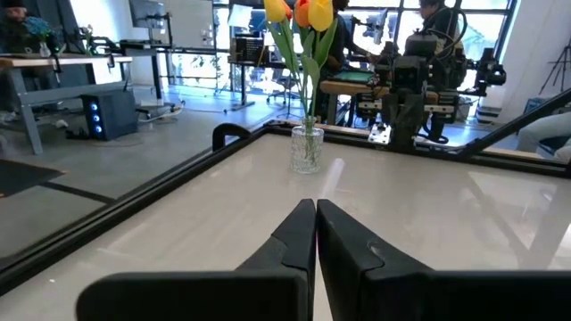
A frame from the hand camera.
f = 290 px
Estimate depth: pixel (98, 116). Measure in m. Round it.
3.00 metres
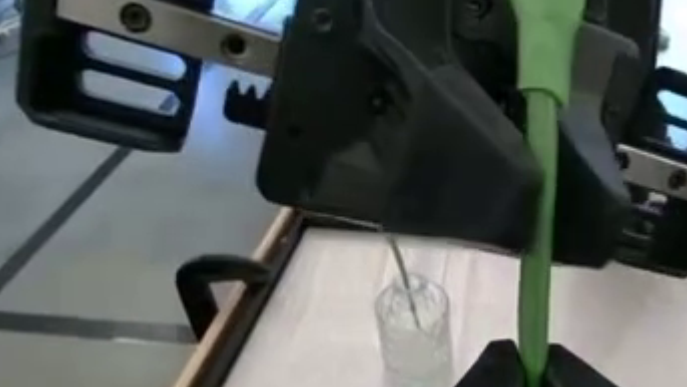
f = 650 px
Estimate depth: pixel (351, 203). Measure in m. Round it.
0.15 metres
